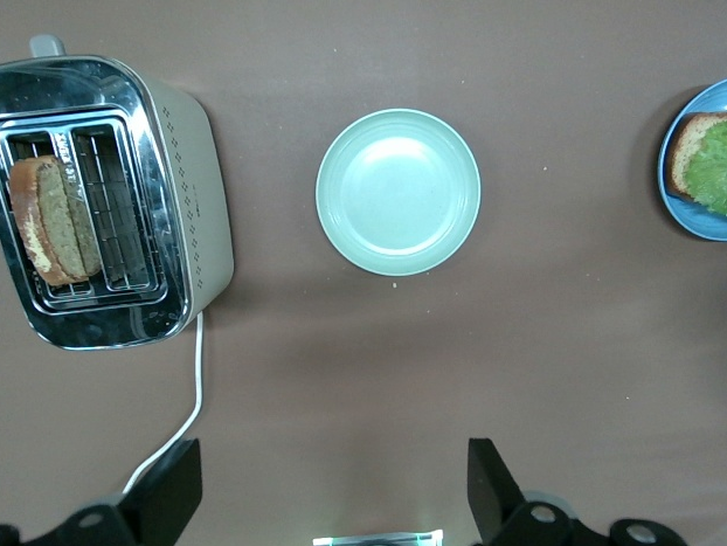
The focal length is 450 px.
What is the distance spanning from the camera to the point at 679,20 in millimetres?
535

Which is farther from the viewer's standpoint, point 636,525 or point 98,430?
point 98,430

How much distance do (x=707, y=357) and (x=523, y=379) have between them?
0.265 meters

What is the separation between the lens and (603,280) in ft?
1.977

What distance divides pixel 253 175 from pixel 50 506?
0.568m

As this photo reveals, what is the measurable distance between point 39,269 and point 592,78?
61.2 centimetres

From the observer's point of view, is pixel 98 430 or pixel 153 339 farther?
pixel 98 430

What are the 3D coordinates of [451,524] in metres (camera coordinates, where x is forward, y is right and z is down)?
(0.682, 0.135, 0.383)

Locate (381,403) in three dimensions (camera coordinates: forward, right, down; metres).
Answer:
(0.633, 0.026, 0.184)

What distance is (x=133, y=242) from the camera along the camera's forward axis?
0.408 meters

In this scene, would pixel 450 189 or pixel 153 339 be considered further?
pixel 450 189

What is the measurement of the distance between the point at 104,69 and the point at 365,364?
1.442ft

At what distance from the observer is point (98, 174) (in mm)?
401

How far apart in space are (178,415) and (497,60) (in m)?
0.623

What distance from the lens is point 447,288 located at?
59.9 cm

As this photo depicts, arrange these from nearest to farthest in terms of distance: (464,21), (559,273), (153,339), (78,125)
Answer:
(78,125), (153,339), (464,21), (559,273)

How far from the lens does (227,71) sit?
0.532 meters

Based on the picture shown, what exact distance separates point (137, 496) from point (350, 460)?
0.579 meters

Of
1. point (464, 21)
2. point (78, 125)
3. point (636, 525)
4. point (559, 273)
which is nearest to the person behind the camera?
point (636, 525)

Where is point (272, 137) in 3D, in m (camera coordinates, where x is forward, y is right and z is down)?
(0.550, -0.110, -0.164)

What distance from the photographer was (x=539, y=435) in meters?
0.652

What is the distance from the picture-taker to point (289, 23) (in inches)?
20.59

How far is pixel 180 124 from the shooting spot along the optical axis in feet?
1.414
